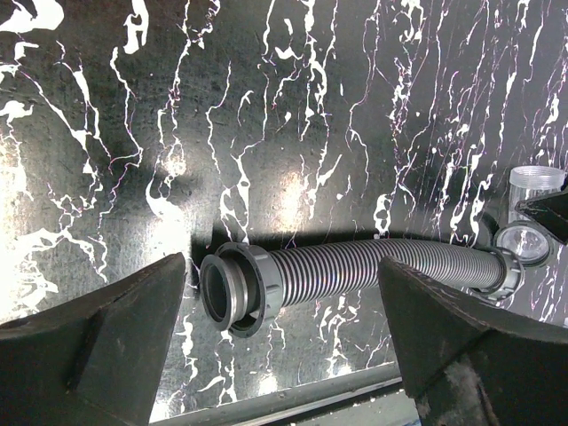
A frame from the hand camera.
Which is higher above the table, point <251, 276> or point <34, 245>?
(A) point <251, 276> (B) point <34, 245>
A

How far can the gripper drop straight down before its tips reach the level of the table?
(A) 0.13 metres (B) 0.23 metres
A

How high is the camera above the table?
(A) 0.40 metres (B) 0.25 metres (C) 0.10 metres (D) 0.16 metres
B

